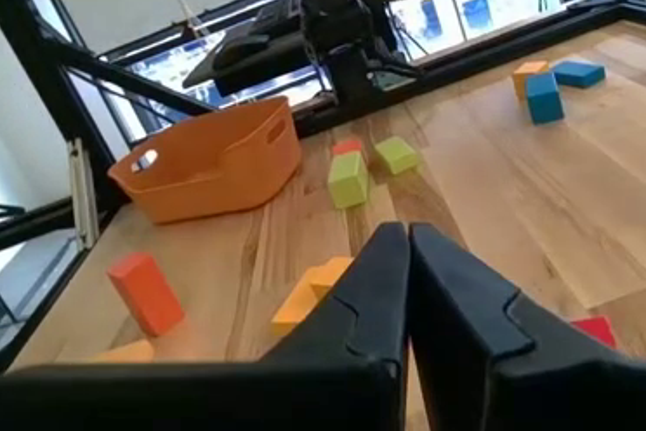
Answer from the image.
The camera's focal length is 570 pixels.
How far is the fingertip position from the orange block located at x=136, y=277 in centimetres? ~38.0 cm
